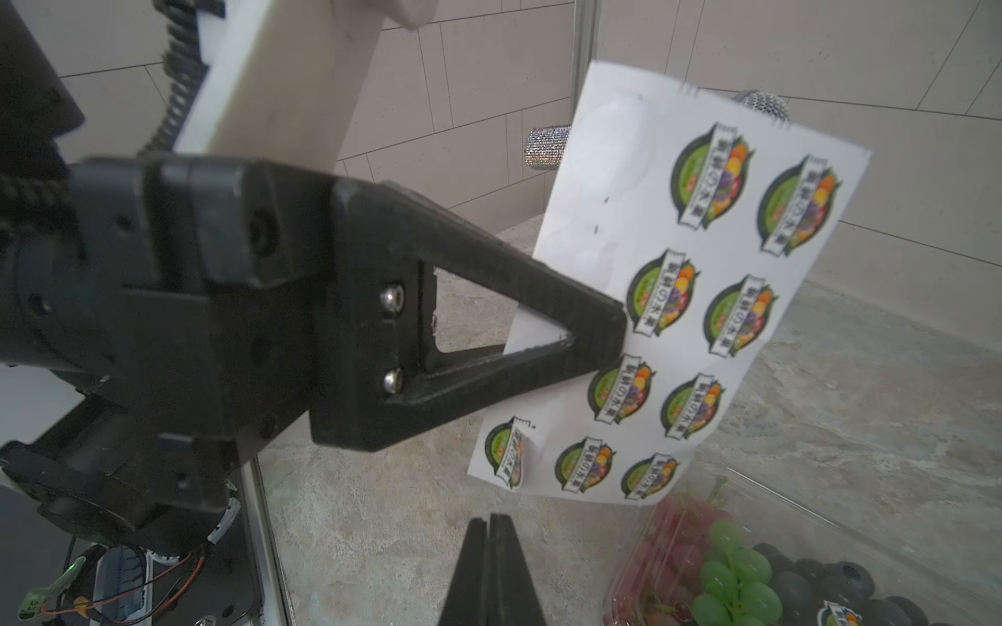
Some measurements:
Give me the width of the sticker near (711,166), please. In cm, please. 1.8 cm
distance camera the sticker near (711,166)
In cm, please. 8.9 cm
